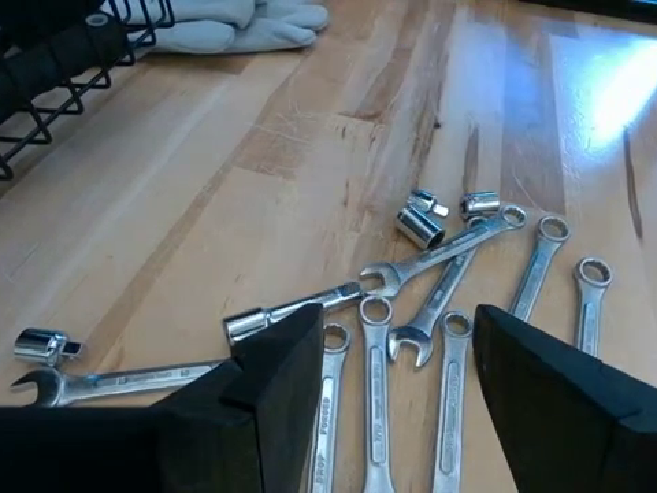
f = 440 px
Pixel (32, 85) — depth?
1) 263 millimetres
2) 140 millimetres
Answer: 1) 263 millimetres
Pixel (563, 336) — depth?
1) 337 millimetres
2) 226 millimetres
Answer: 2) 226 millimetres
Pixel (152, 132) — depth?
1) 323 millimetres
2) 186 millimetres
3) 562 millimetres
4) 107 millimetres
Answer: 1) 323 millimetres
Pixel (567, 444) — depth?
1) 18 millimetres
2) 34 millimetres
3) 64 millimetres
Answer: 3) 64 millimetres
Pixel (340, 460) — depth?
1) 101 millimetres
2) 185 millimetres
3) 337 millimetres
Answer: 2) 185 millimetres
